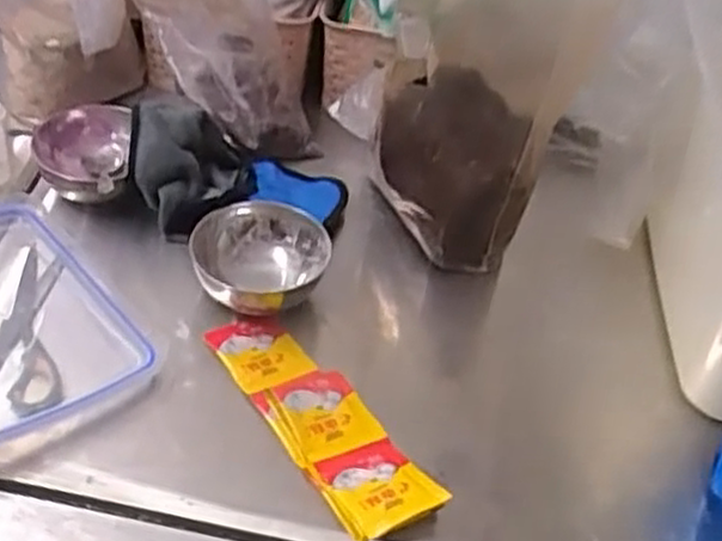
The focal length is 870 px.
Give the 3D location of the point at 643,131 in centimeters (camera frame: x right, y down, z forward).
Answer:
(22.0, -10.7, 77.1)

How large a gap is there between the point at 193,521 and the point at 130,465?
63 mm

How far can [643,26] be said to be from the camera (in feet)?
2.417

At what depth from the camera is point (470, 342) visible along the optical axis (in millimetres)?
716

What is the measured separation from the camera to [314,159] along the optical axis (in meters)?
0.869

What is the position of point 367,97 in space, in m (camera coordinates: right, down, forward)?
(0.000, -0.160, 0.855)

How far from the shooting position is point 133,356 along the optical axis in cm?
64.8

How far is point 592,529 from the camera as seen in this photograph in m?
0.598

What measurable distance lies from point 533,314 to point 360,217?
184 mm

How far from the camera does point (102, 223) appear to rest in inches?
30.37

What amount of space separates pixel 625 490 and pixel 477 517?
0.363ft

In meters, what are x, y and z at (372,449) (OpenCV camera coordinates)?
(0.006, 0.128, 0.613)

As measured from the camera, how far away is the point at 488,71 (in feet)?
2.789

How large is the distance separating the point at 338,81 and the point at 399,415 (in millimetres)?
412

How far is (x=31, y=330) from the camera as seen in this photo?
65.3cm

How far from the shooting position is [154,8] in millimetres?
844

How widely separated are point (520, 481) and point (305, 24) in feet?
1.578
